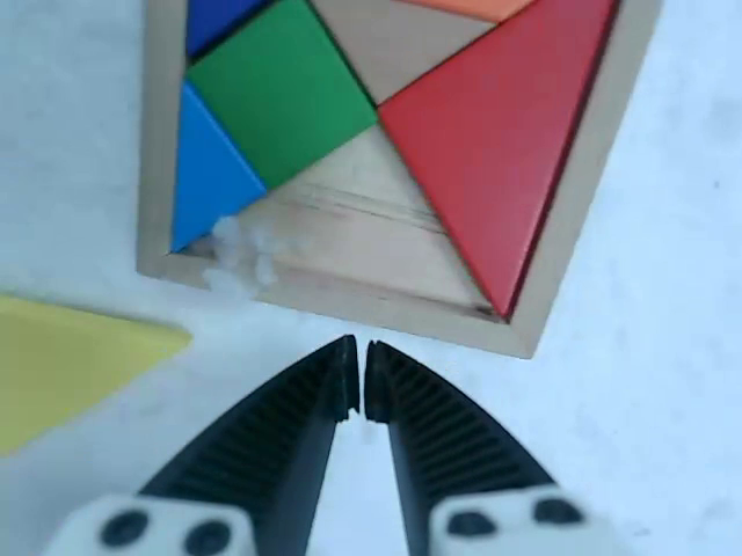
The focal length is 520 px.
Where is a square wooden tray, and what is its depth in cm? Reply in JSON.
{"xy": [379, 263], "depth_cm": 16.1}
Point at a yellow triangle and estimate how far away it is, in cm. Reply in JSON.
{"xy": [65, 358], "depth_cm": 17.5}
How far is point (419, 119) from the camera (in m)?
0.138
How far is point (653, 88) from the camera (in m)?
0.143
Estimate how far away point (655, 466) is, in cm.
19.4
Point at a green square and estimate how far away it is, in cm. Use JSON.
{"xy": [282, 92], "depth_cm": 13.3}
